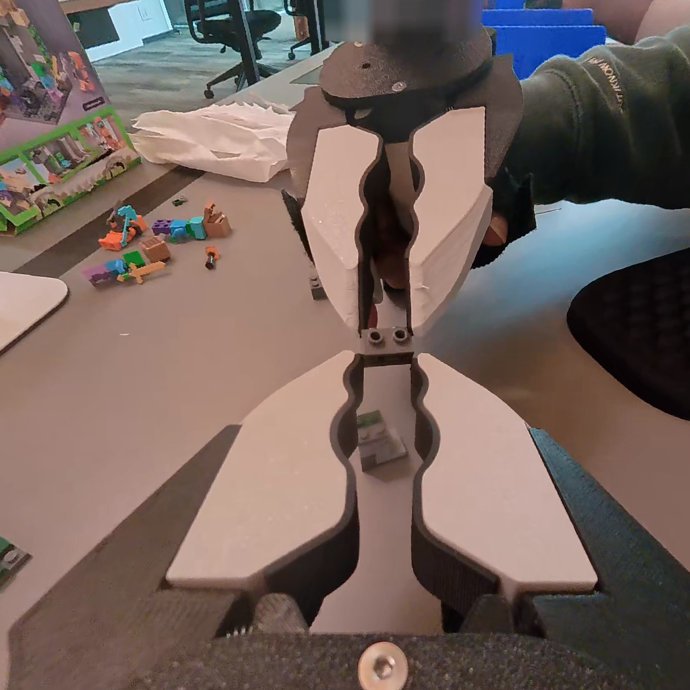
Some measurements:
please estimate depth for the spot at (623, 245)

32.8 cm

Let me know whether the spot at (424, 187) is farther from the camera than 30 cm. Reply YES or NO.

NO

distance camera the spot at (21, 270)

39.5 cm

Give me the range from the camera to the spot at (119, 356).

29.6 cm

Give an estimate of the distance between the spot at (21, 270) and the spot at (119, 356).

17.3 cm

The spot at (360, 170) nearer to the lens than the spot at (18, 180)? Reply YES or NO.

YES

